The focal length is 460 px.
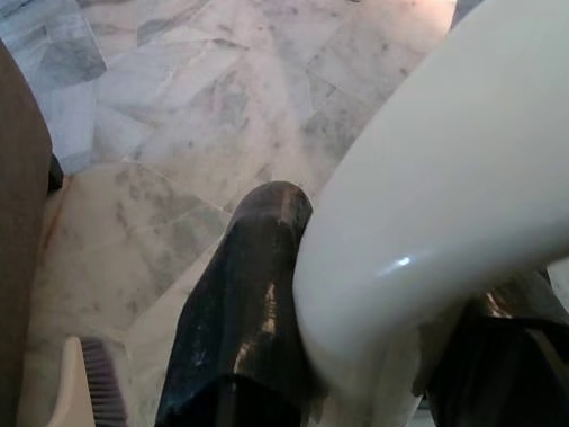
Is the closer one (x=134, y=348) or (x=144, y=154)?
(x=134, y=348)

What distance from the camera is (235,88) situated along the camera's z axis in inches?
46.36

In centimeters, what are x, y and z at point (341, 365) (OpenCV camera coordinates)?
(0.8, 2.1, 6.2)

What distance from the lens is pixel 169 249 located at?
0.939 m

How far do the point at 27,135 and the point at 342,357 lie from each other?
0.975 metres

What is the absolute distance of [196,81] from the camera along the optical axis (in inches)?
47.96

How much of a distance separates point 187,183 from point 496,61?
39.26 inches

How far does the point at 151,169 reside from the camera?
106.7 centimetres

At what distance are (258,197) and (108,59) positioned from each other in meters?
1.407

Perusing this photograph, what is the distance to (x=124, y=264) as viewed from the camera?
3.069 feet

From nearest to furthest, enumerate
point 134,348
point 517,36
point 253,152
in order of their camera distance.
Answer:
point 517,36 < point 134,348 < point 253,152

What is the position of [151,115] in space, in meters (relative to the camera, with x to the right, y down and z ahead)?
(-0.340, -0.250, 1.171)

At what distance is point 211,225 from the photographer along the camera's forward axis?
954mm

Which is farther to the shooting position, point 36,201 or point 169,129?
point 169,129

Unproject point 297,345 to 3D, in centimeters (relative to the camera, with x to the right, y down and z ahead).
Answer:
(0.2, 1.8, 6.1)

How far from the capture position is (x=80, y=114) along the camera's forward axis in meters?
1.215

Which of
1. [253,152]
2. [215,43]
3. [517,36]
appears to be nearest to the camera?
[517,36]

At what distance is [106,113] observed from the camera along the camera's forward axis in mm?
1200

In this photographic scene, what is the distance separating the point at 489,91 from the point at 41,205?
982 millimetres

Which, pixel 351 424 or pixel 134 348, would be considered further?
pixel 134 348

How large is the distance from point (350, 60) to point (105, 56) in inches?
28.18

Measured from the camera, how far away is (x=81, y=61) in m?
1.345

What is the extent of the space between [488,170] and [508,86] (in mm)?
12
